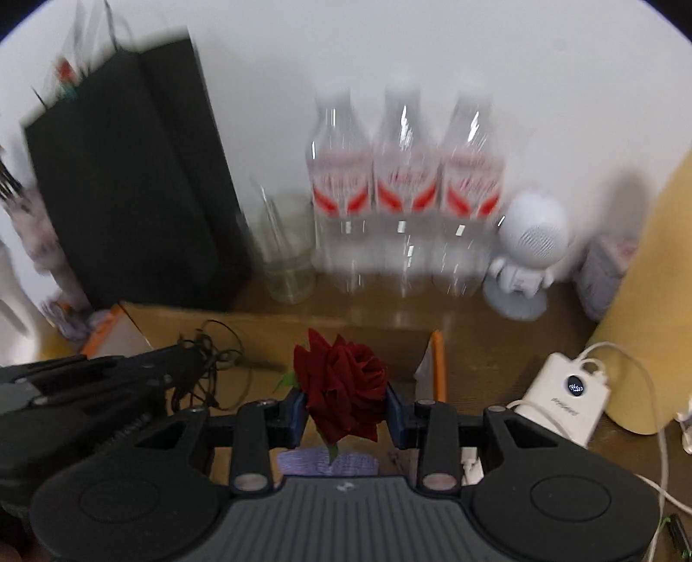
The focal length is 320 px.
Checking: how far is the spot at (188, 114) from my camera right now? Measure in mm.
I'd say 247 mm.
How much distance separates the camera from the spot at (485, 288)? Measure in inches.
Looks like 13.9 in.
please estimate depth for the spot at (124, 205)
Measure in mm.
253 mm from the camera.
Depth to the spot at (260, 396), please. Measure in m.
Looks like 0.284 m.
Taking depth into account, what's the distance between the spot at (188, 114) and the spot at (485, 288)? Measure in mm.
The distance is about 378 mm.
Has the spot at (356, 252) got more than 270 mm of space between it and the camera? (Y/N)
Y.
